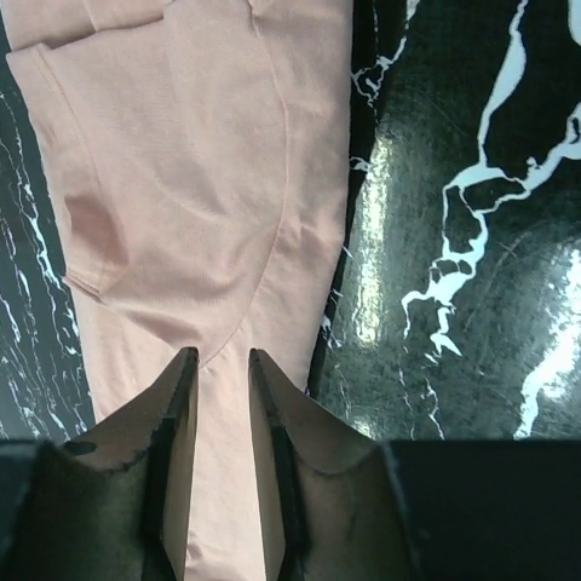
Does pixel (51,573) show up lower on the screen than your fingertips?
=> yes
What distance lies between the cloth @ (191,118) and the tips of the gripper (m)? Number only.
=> 0.111
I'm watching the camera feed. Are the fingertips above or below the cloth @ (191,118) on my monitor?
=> below
